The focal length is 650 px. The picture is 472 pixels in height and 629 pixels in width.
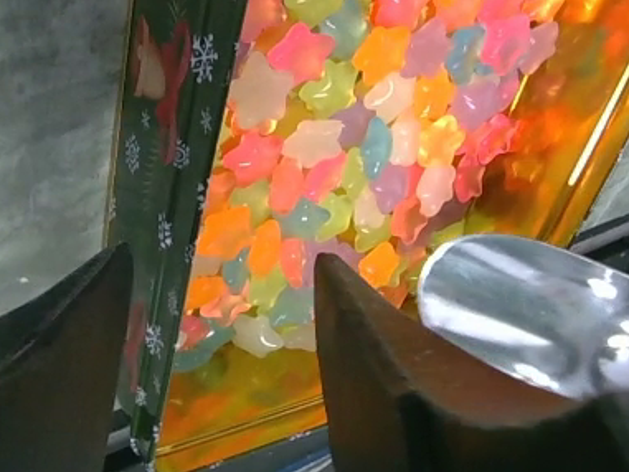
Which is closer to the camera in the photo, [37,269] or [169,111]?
[169,111]

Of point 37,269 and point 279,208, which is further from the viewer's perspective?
point 279,208

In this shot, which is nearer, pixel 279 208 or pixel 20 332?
pixel 20 332

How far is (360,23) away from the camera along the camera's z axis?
197mm

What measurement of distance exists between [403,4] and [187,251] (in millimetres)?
107

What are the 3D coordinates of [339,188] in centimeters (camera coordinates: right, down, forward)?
(0.8, -1.7, 23.4)

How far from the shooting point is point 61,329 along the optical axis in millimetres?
93

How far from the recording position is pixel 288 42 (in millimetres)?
185

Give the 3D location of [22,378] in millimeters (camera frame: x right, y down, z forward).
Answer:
(-35, 17, 76)

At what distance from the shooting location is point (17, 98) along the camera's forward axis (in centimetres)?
16.0

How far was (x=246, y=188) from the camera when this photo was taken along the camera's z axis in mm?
209

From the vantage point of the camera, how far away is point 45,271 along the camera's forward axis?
0.649 feet

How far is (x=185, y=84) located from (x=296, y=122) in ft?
0.235

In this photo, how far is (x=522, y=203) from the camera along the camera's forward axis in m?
0.276

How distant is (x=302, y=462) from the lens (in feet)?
1.196

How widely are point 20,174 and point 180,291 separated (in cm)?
5.9

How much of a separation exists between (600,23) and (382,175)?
0.308 feet

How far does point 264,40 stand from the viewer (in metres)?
0.180

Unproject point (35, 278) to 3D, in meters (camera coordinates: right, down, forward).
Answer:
(-0.088, 0.014, 0.197)

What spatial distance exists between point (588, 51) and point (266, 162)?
12.8cm

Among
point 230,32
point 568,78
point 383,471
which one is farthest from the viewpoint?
point 568,78

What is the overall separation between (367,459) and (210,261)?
14.2 centimetres

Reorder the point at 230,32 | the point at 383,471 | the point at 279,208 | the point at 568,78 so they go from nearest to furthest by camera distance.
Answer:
the point at 383,471 < the point at 230,32 < the point at 279,208 < the point at 568,78
